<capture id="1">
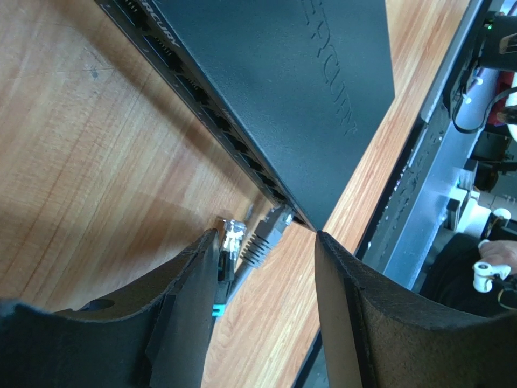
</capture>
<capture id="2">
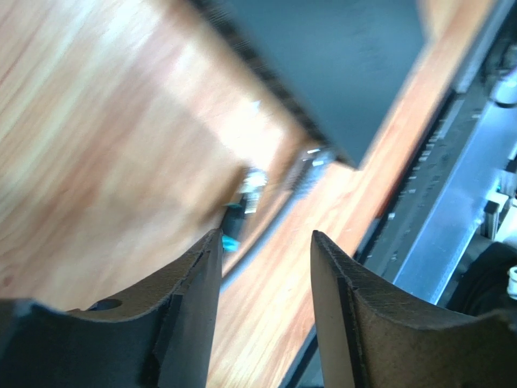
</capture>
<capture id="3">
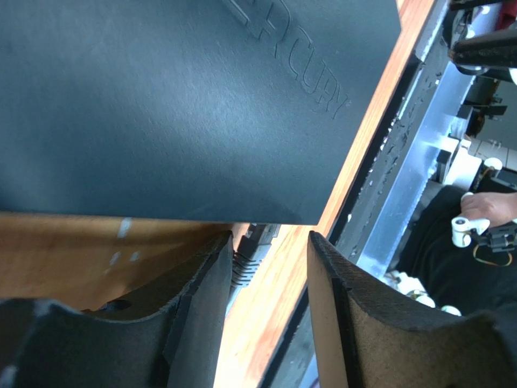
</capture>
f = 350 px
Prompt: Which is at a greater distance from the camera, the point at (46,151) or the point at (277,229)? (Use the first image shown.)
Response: the point at (277,229)

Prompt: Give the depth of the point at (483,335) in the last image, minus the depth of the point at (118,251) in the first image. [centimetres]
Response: -9.0cm

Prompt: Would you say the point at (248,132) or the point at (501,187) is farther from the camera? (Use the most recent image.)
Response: the point at (501,187)

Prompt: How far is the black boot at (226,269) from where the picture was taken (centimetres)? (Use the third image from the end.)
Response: 15.9cm

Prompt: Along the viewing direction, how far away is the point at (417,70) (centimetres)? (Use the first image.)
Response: 31.7cm

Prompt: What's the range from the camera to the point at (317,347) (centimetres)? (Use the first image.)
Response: 38.1cm

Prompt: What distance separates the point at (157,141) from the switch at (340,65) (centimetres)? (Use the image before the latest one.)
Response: 9.6cm

